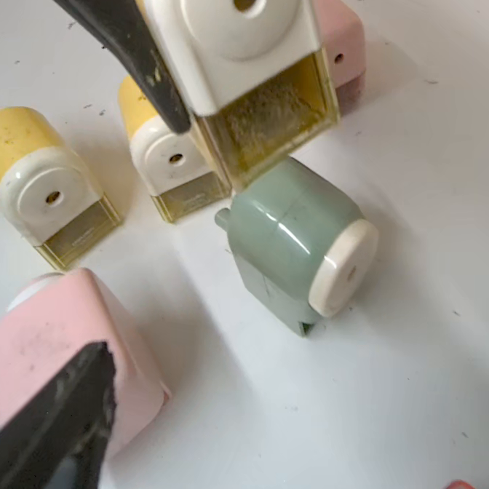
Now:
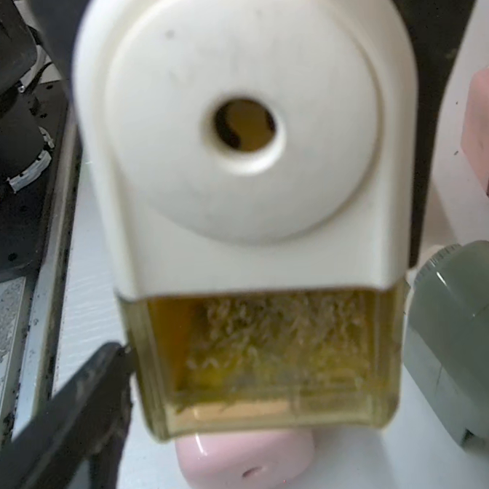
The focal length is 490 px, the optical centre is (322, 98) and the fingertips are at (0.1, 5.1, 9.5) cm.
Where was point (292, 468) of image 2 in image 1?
[140, 421]
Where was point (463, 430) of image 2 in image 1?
[299, 323]
